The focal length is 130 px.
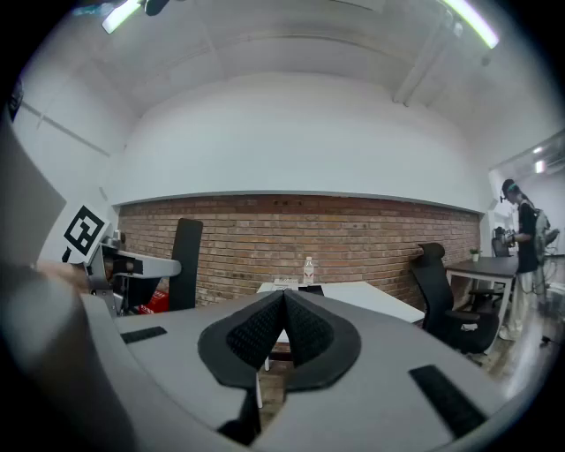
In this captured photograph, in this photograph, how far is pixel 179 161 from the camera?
98.6cm

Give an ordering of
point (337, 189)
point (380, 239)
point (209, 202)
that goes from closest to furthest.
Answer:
point (337, 189) → point (380, 239) → point (209, 202)

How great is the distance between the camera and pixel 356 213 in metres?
1.012

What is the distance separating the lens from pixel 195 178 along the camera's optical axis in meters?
0.965

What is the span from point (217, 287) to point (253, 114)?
1.565 metres

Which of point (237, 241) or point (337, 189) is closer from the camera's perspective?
point (337, 189)

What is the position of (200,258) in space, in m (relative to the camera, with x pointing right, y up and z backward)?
(-0.720, -0.289, -1.048)

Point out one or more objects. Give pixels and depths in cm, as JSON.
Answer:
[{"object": "handset", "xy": [184, 264], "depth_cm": 19.2}]

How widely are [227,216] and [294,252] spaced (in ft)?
2.051

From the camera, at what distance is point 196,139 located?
992 mm

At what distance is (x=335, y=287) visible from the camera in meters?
0.879

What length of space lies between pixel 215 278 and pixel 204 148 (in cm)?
113.0

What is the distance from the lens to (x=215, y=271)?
3.365 feet

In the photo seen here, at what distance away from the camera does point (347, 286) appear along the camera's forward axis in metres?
0.872

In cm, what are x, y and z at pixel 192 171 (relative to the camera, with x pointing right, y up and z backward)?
(-77.8, 46.0, -97.0)

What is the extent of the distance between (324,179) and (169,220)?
1480mm

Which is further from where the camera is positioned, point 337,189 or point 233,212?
point 233,212

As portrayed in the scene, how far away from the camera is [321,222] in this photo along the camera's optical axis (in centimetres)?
102.2
